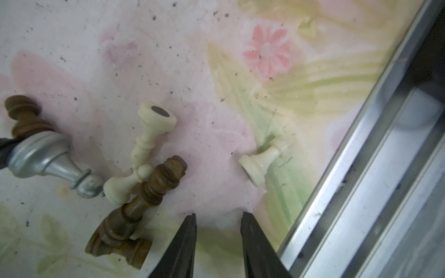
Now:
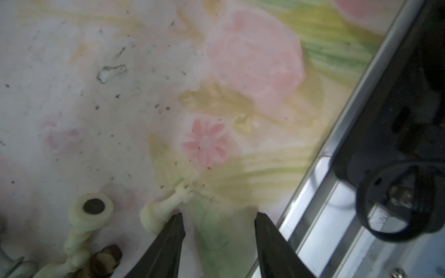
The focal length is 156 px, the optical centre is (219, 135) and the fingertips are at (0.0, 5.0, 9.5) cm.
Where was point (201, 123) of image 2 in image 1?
[262, 29]
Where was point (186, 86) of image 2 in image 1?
out of view
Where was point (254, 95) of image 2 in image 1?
out of view
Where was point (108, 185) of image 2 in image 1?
[168, 100]
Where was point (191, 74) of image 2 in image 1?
out of view
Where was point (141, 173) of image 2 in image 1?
[201, 85]
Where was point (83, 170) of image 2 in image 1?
[142, 84]
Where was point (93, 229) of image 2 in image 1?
[162, 132]
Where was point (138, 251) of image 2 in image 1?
[199, 167]
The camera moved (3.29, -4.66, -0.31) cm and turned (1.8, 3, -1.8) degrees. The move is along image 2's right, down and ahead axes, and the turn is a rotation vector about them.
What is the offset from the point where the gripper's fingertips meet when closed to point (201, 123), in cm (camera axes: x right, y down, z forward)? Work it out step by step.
In image 1: (262, 29)
Lens distortion: small
Corrected for the turn = (262, 29) rotated by (-1.8, -3, 1.8) degrees = (256, 39)
Shift in y = 39 - 123 = -84 px
Pixels from centre = 39 - 135 = -96 px
Depth = (focal length * move down - pixels from centre * move ahead) / shift = (156 * (-4.66) - (-96) * (-0.31)) / (-84) = (-726.96 - 29.76) / (-84) = -756.72 / (-84) = 9.0 cm
Right of the camera = (x - centre x) * depth / focal length = (201 - 219) * 9.0 / 156 = -1.0 cm
Down from the camera = (y - centre y) * depth / focal length = (123 - 135) * 9.0 / 156 = -0.7 cm
Offset = (right, down, depth) - fingertips = (-1.0, -0.7, 9.0) - (0.0, 5.0, 9.5) = (-1.0, -5.7, -0.5) cm
Would the fingertips close on that exact spot? no
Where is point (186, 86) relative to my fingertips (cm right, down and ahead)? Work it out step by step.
In image 1: out of view, so can't triangulate
Depth: about 9.5 cm
Right of the camera: about -2.0 cm
Down from the camera: about -2.8 cm
Offset = (right, down, depth) - fingertips = (-2.0, -2.8, 9.5) - (0.0, 5.0, 9.5) = (-2.0, -7.8, 0.0) cm
Would the fingertips close on that exact spot? no
